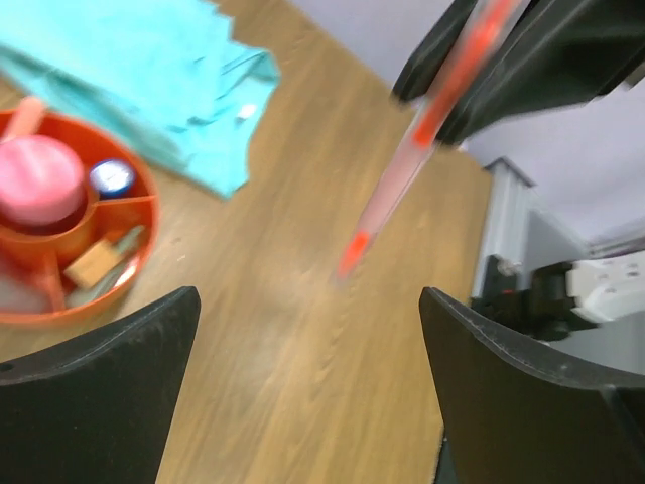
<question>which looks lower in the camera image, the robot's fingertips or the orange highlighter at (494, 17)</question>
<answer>the robot's fingertips</answer>
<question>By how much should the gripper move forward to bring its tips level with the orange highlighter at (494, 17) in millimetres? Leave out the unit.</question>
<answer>15</answer>
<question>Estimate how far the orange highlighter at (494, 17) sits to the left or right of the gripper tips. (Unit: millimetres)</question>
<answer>45 to the right</answer>
